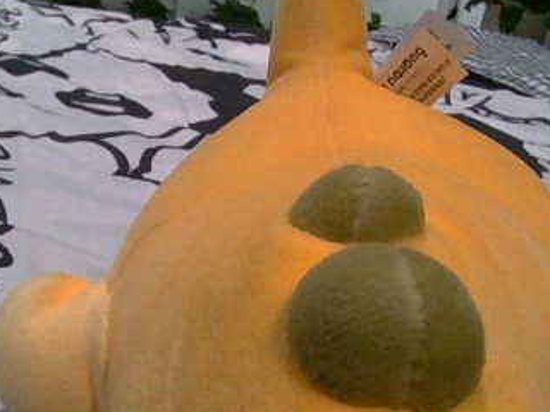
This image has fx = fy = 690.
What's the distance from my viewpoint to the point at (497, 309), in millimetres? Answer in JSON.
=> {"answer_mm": 103}
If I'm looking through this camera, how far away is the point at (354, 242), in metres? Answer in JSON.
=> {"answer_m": 0.095}
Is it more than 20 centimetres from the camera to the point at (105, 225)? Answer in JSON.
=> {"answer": true}
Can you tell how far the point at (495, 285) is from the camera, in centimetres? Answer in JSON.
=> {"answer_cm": 11.0}
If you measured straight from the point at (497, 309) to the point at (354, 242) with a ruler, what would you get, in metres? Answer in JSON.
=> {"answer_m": 0.025}
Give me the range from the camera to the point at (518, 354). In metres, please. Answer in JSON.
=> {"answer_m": 0.099}
